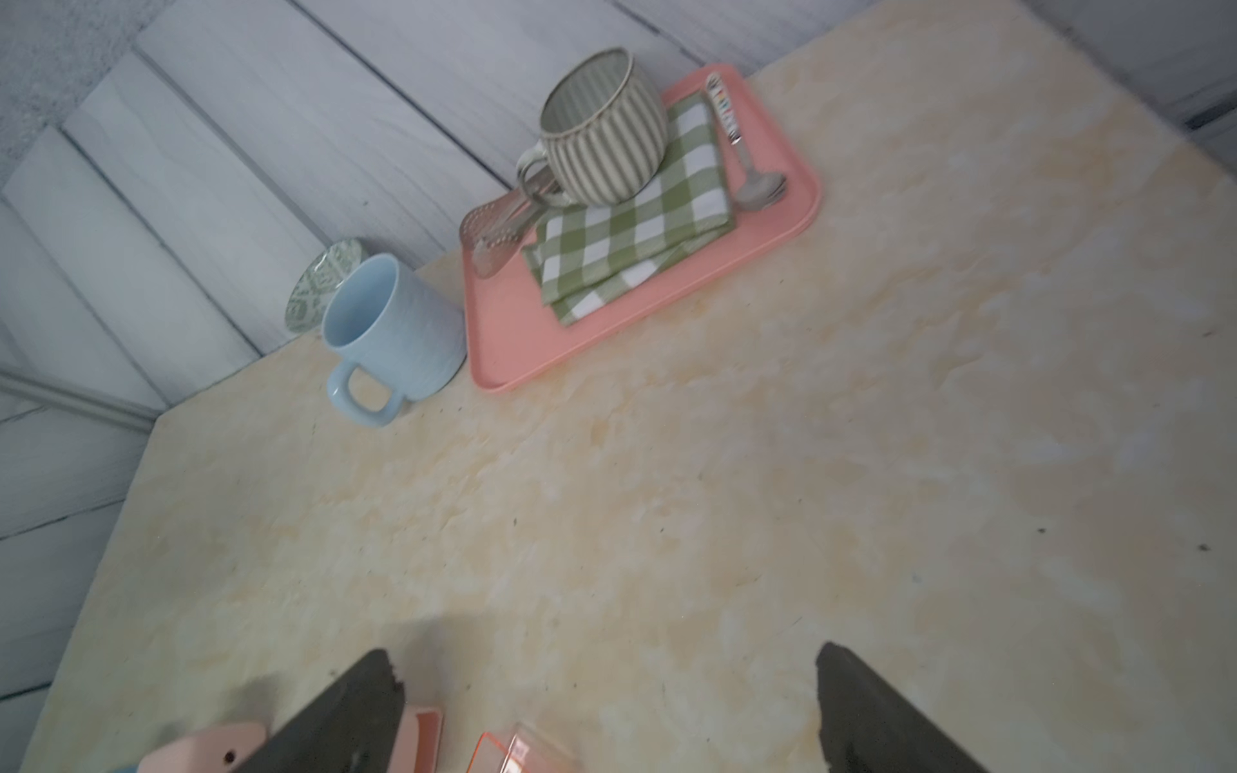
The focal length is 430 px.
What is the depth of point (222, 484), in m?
0.520
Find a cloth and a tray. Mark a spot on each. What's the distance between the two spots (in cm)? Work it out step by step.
Cloth: at (599, 250), depth ≈ 35.3 cm
Tray: at (522, 342), depth ≈ 37.7 cm
Difference in the image plane ≈ 9.5 cm
Depth difference = 37.7 − 35.3 = 2.4 cm
Total distance = √(difference in the image plane² + depth difference²) = √(9.5² + 2.4²) = 9.8 cm
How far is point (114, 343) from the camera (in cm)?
58.5
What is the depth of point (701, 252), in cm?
32.5
